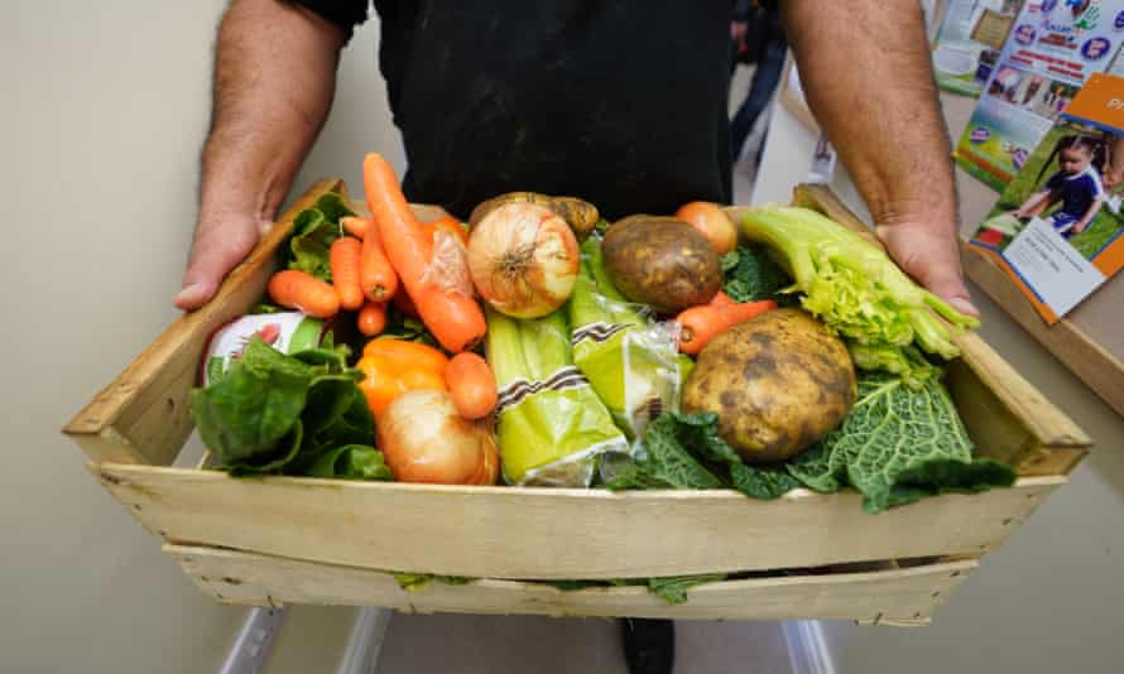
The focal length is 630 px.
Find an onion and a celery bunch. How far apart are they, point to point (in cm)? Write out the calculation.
Onion: pixel (523, 260), depth ≈ 36.0 cm
Celery bunch: pixel (855, 288), depth ≈ 36.3 cm
Offset across the image ≈ 19.2 cm
Depth offset = 36.3 - 36.0 = 0.3 cm
Straight-line distance = √(offset across the image² + depth offset²) = √(19.2² + 0.3²) = 19.2 cm
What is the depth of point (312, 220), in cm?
45.3
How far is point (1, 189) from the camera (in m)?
0.33
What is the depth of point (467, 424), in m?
0.35
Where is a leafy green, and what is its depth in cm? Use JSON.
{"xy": [848, 456], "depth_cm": 32.6}
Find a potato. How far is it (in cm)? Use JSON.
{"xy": [773, 384], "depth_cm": 32.4}
